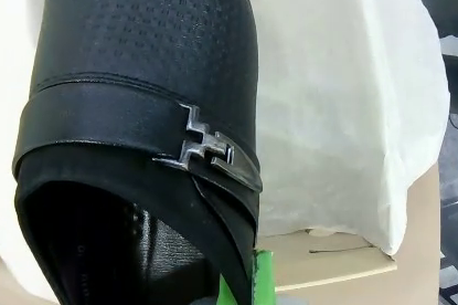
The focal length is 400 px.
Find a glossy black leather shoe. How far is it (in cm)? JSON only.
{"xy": [138, 172], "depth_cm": 10.7}
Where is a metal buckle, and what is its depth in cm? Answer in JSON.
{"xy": [230, 158], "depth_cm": 12.6}
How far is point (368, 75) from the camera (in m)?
0.207
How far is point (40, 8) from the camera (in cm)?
24.0
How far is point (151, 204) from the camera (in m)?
0.106
